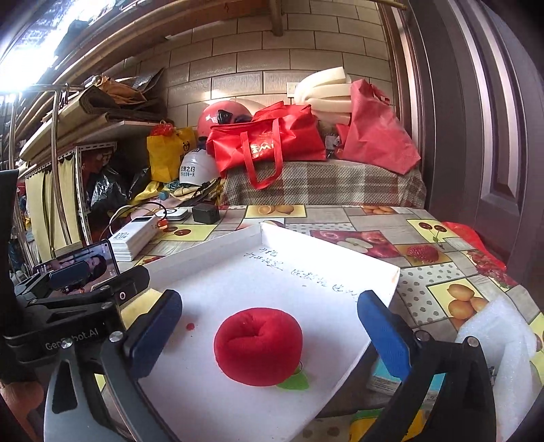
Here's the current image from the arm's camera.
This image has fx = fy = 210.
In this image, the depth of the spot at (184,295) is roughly 25 centimeters.
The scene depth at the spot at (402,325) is 7 centimeters.
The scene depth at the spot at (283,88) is 86 centimeters.
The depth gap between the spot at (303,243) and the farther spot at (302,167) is 36 centimeters.
